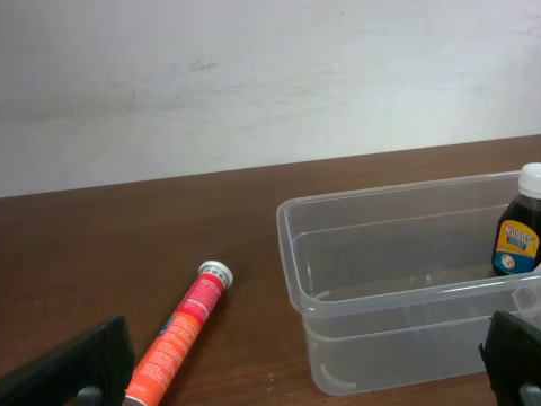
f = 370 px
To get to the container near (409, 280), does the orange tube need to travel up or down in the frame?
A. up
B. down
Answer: A.
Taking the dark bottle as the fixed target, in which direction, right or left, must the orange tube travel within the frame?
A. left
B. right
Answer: B.
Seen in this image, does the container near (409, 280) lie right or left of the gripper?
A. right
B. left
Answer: A.
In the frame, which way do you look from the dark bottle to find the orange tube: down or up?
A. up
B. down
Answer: B.
